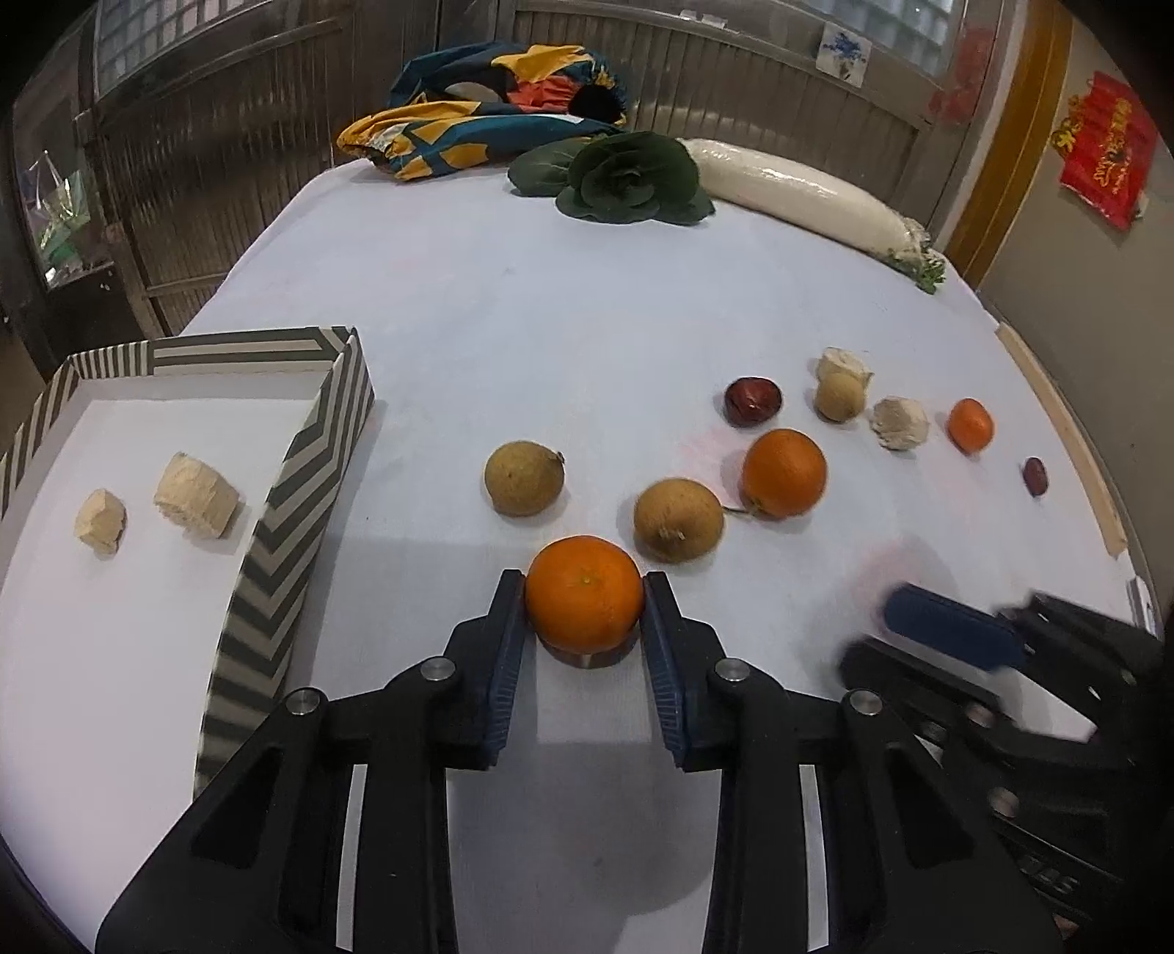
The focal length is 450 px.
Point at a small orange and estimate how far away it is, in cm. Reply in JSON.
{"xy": [585, 588], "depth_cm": 10.6}
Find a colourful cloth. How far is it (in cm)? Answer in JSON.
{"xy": [462, 107], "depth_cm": 31.8}
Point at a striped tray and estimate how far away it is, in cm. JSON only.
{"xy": [254, 647], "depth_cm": 8.7}
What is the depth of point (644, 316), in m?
0.23
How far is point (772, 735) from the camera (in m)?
0.06
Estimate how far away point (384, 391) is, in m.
0.17
